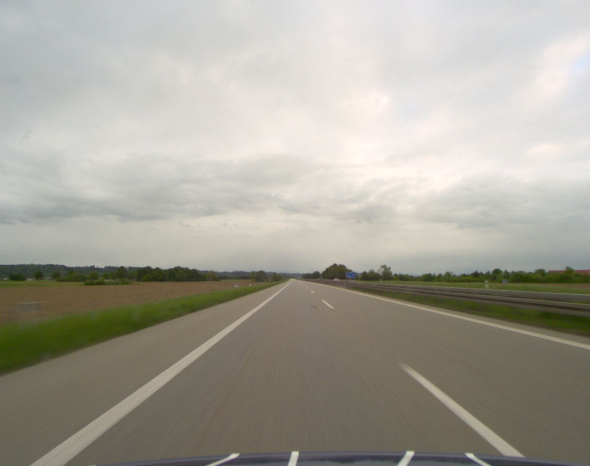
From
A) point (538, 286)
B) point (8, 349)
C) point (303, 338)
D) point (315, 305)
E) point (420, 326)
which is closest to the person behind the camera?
point (8, 349)

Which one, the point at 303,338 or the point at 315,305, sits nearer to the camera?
the point at 303,338

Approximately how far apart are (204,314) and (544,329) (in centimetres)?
1369

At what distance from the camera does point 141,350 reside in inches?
320

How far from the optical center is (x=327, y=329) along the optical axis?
10.5m

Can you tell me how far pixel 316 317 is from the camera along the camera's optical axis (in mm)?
13877

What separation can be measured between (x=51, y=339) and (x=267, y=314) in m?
8.93

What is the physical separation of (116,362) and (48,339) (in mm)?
2142

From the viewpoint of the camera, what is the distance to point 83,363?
6.99m

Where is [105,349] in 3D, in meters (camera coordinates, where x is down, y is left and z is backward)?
(3.02, 4.92, -8.48)

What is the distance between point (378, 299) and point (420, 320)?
38.6ft

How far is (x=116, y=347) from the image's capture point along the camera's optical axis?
8.66 meters

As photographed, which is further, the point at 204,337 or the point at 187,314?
the point at 187,314

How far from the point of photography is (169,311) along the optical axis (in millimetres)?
15625

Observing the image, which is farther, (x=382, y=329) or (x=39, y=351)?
(x=382, y=329)

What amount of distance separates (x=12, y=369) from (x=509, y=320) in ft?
42.2

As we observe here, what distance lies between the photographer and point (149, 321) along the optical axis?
12.4 metres

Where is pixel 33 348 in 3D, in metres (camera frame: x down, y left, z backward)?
(2.52, 5.70, -7.13)

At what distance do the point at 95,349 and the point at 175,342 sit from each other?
6.47 feet

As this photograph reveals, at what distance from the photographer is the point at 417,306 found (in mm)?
17168

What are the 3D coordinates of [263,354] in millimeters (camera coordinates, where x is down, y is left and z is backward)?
(2699, 697, -7275)

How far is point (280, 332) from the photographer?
395 inches

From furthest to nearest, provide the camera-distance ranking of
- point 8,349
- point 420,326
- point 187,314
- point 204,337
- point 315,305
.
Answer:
point 315,305 > point 187,314 > point 420,326 > point 204,337 > point 8,349
